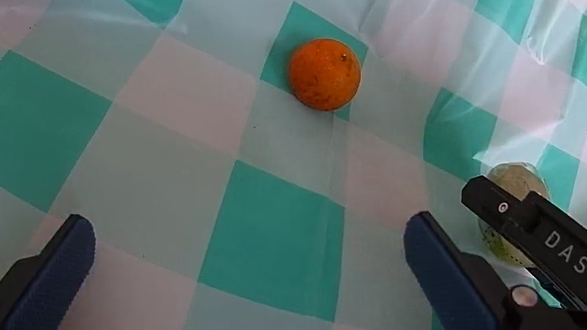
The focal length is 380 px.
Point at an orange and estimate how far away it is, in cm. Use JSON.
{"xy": [322, 69], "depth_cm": 18.2}
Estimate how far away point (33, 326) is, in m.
0.07
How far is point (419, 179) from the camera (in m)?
0.20
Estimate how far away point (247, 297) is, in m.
0.12
